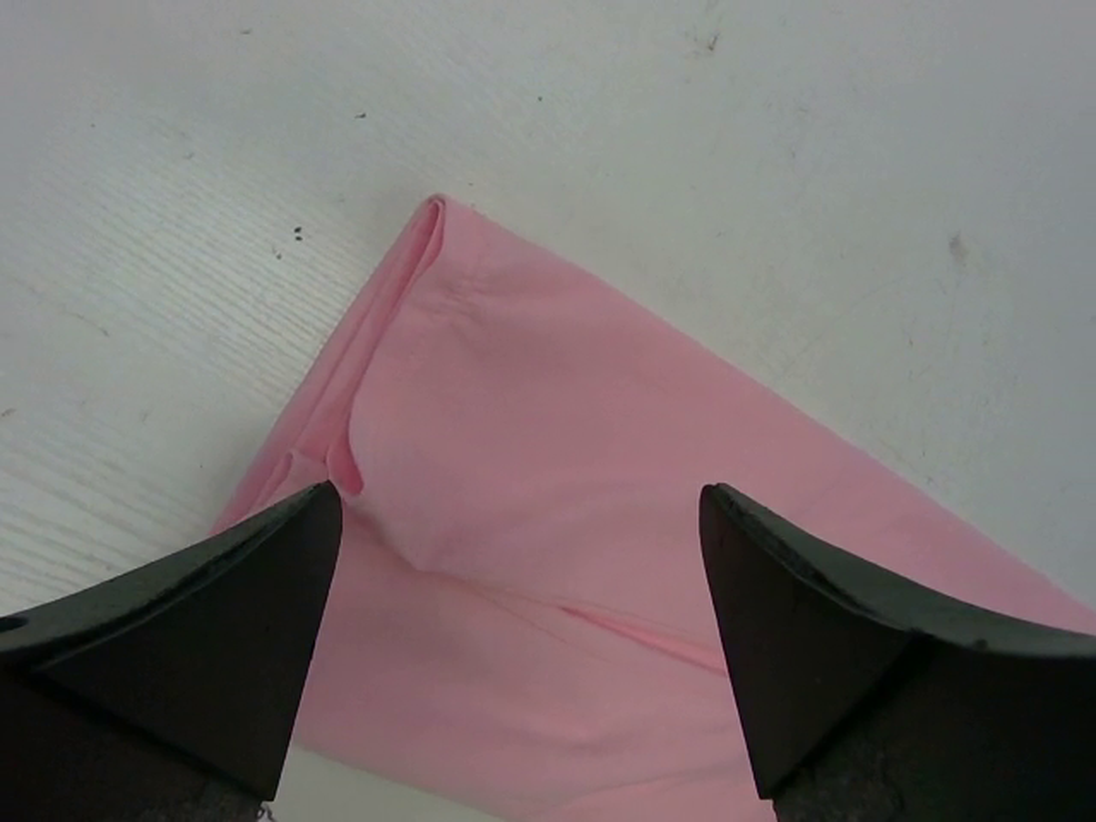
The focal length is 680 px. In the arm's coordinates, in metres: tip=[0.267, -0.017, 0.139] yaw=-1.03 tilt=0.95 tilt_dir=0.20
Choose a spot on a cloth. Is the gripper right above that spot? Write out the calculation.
Cloth: at (519, 435)
Spot straight below the gripper: (401, 455)
Gap right in the image ≈ 0.049 m
Gap up in the image ≈ 0.008 m
Image right, in the arm's axes = (cos(yaw), sin(yaw)) = (cos(-1.03), sin(-1.03)) = (0.515, -0.857)
Image up, in the arm's axes = (-sin(yaw), cos(yaw)) = (0.857, 0.515)
Move = gap right · image right + gap up · image up = 0.049 · (0.515, -0.857) + 0.008 · (0.857, 0.515) = (0.032, -0.038) m
Goal = tip + move = (0.267, -0.017) + (0.032, -0.038) = (0.299, -0.055) m
Length of the move = √(0.032² + (-0.038)²) = 0.050 m
Lined up (within 0.02 m)? 0.050 ≥ 0.02, so no
